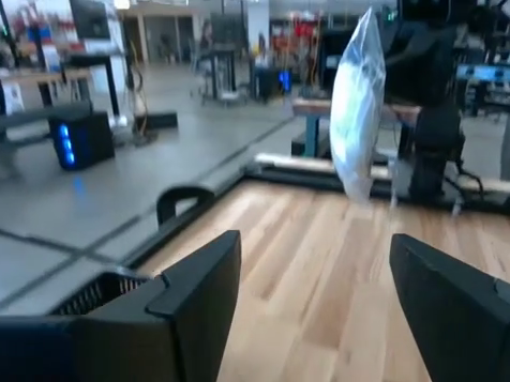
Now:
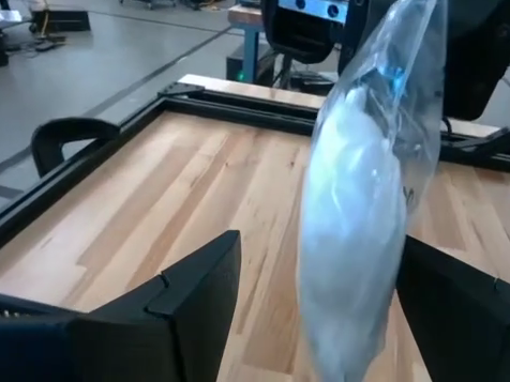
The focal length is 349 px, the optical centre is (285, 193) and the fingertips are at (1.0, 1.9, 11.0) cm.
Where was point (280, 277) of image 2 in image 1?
[330, 292]
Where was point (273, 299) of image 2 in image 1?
[324, 305]
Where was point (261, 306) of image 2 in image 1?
[316, 309]
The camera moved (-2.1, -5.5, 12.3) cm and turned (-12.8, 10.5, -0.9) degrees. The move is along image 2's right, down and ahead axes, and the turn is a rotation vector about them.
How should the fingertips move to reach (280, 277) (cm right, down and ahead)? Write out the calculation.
Match in image 1: (330, 292)
Lens distortion: small
Without the rotation = (330, 292) rotated by (12.8, -10.5, 0.9) degrees = (264, 211)
Shift in y = 211 - 277 = -66 px
Pixels from centre = 211 - 193 = 18 px
Depth = (focal length * move down - pixels from centre * move ahead) / shift = (349 * (-5.5) - 18 * 12.3) / (-66) = (-1919.5 - 221.4) / (-66) = -2140.9 / (-66) = 32.4 cm
Right of the camera = (x - centre x) * depth / focal length = (280 - 285) * 32.4 / 349 = -0.5 cm
Down from the camera = (y - centre y) * depth / focal length = (277 - 193) * 32.4 / 349 = 7.8 cm
From the fingertips = (right, down, depth) - fingertips = (-0.5, 7.8, 32.4) - (1.0, 1.9, 11.0) = (-1.5, 5.9, 21.4) cm
Between the fingers? no
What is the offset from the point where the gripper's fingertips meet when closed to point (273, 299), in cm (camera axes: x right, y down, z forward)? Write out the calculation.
Match in image 1: (324, 305)
Lens distortion: small
Without the rotation = (324, 305) rotated by (12.8, -10.5, 0.9) degrees = (258, 223)
Shift in y = 223 - 299 = -76 px
Pixels from centre = 223 - 193 = 30 px
Depth = (focal length * move down - pixels from centre * move ahead) / shift = (349 * (-5.5) - 30 * 12.3) / (-76) = (-1919.5 - 369) / (-76) = -2288.5 / (-76) = 30.1 cm
Right of the camera = (x - centre x) * depth / focal length = (273 - 285) * 30.1 / 349 = -1.0 cm
Down from the camera = (y - centre y) * depth / focal length = (299 - 193) * 30.1 / 349 = 9.1 cm
From the fingertips = (right, down, depth) - fingertips = (-1.0, 9.1, 30.1) - (1.0, 1.9, 11.0) = (-2.0, 7.2, 19.1) cm
Between the fingers? no
